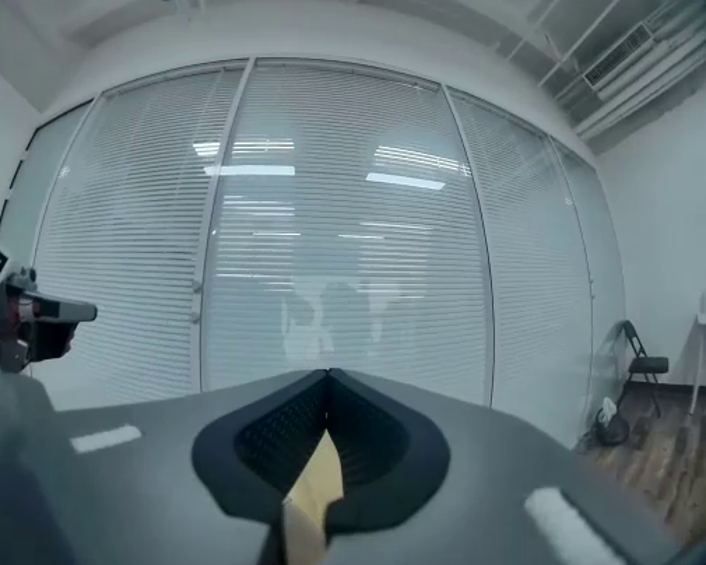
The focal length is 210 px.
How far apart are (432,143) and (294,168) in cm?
66.1

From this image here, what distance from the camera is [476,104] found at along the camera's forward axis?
97.0 cm

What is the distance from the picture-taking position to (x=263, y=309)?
2.148ft

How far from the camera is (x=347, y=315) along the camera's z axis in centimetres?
70.9

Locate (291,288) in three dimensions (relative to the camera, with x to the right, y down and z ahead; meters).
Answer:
(-0.204, 0.022, 0.680)

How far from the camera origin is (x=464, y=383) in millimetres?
770

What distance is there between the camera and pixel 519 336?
83.1 centimetres

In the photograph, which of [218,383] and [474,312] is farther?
[474,312]

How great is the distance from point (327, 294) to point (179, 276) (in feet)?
1.75

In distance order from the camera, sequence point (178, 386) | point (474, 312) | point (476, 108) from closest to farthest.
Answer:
1. point (178, 386)
2. point (474, 312)
3. point (476, 108)

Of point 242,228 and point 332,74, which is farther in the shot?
point 332,74

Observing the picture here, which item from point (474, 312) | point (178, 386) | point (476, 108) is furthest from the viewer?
point (476, 108)

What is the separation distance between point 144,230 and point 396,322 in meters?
1.02

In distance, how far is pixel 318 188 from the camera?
732mm

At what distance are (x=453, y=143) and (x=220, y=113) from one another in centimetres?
112.6

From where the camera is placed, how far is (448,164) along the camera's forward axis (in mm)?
859

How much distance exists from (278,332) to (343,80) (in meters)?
1.23

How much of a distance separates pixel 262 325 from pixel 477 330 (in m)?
0.81

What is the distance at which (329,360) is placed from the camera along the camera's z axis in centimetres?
68.2

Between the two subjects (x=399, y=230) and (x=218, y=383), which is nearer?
(x=218, y=383)

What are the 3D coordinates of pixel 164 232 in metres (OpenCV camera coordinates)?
(-0.700, -0.177, 0.592)

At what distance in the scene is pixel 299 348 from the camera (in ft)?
2.19

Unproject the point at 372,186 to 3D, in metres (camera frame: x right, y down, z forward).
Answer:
(0.082, -0.372, 0.775)
